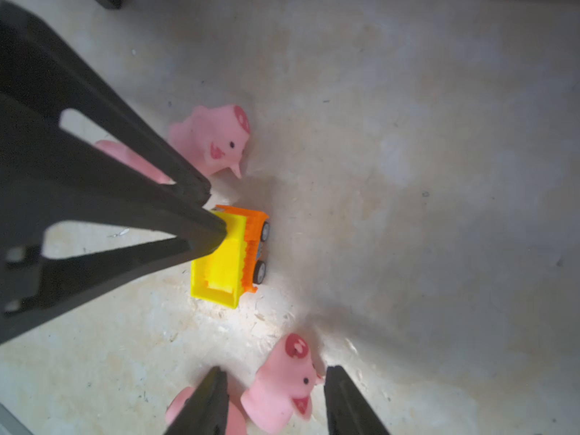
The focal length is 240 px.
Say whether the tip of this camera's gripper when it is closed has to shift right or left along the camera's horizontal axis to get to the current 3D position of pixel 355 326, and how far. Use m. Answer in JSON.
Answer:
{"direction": "right", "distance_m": 0.034}

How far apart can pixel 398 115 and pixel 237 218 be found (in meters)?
0.091

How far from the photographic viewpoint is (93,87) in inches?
2.88

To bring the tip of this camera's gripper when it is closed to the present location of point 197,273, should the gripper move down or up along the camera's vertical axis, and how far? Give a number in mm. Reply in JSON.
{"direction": "up", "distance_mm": 28}

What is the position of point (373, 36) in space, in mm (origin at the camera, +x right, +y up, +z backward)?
(41, 84, -127)

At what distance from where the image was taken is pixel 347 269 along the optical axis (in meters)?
0.130

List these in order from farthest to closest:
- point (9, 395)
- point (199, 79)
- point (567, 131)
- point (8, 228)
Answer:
1. point (9, 395)
2. point (199, 79)
3. point (567, 131)
4. point (8, 228)

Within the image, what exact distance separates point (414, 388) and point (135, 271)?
13.8 cm

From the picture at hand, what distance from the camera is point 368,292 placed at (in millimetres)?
128

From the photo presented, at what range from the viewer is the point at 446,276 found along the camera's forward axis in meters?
0.119

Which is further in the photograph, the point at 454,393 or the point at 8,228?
the point at 454,393

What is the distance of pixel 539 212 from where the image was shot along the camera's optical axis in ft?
0.364

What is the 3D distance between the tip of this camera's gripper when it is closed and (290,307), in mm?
46

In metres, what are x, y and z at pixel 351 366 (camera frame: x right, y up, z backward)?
(0.032, -0.075, -0.130)

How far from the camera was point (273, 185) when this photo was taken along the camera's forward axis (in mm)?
140

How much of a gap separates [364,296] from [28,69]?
0.148 m

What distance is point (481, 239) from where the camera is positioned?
11.6 centimetres

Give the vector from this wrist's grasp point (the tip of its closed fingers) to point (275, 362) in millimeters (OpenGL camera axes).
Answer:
(-7, -11, -23)

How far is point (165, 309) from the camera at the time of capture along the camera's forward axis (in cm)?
15.9

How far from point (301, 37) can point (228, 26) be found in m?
0.046

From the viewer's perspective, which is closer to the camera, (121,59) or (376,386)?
(376,386)

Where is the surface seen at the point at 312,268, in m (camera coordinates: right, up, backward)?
(0.012, -0.026, -0.135)

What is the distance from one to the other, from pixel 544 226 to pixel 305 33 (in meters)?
0.142

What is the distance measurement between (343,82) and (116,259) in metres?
0.128

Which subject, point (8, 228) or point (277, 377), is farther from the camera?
point (277, 377)

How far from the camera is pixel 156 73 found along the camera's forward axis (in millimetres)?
158

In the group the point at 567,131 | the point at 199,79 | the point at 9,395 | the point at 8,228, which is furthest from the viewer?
the point at 9,395
